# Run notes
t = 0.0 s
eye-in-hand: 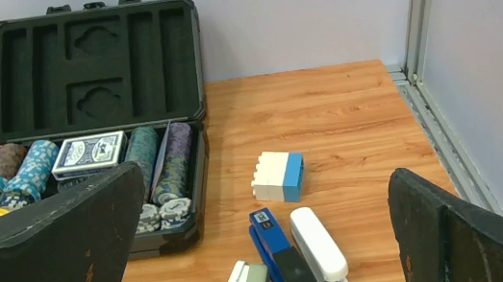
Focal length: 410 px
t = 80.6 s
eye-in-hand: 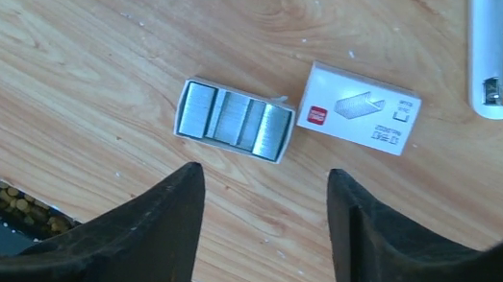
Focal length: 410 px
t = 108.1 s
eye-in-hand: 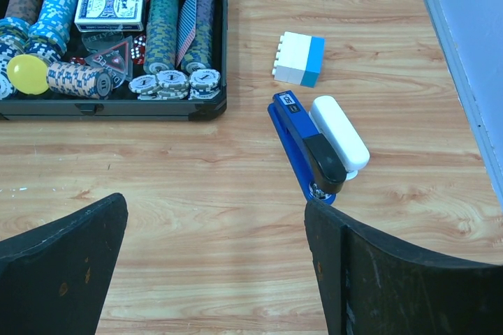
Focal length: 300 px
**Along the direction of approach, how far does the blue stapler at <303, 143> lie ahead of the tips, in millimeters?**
153 millimeters.

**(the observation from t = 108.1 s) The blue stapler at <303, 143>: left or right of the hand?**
Right.

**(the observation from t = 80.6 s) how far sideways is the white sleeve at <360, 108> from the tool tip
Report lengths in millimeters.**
44 millimeters to the right.

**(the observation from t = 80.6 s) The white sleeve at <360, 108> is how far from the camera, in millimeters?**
199 millimeters.

